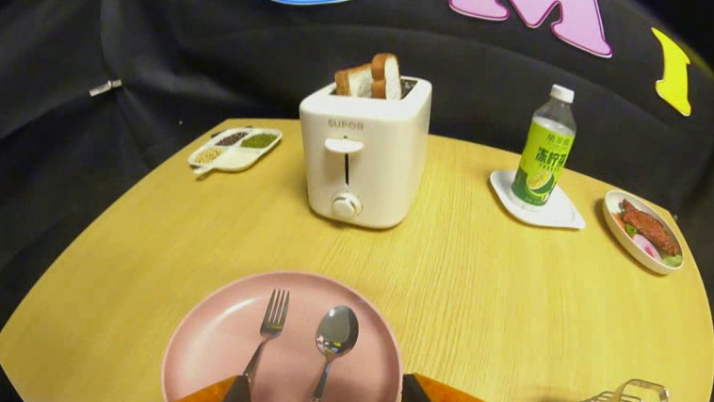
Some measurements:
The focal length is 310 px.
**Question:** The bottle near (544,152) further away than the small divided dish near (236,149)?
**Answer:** no

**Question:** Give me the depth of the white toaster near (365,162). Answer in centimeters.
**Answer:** 31.7

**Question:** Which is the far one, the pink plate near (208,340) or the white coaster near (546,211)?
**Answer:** white coaster

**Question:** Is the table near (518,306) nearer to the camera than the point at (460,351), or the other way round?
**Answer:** point at (460,351)

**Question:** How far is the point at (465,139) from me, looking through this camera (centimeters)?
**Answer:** 65.2

